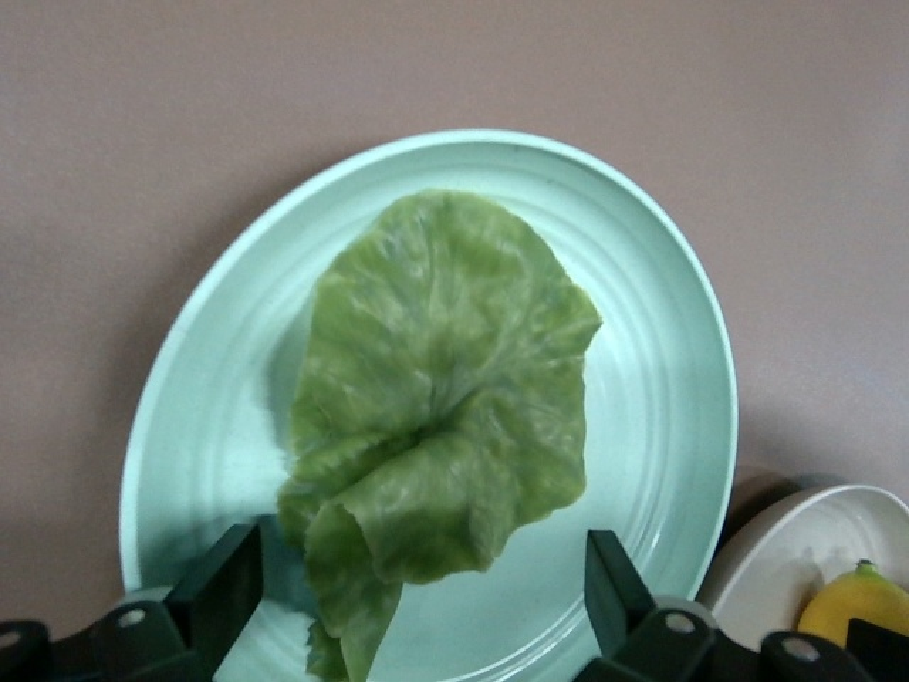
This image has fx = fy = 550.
the plate at [206, 458] horizontal side vs hand = left
end effector tip to the lettuce at [436, 411] distance (centimeters) = 4
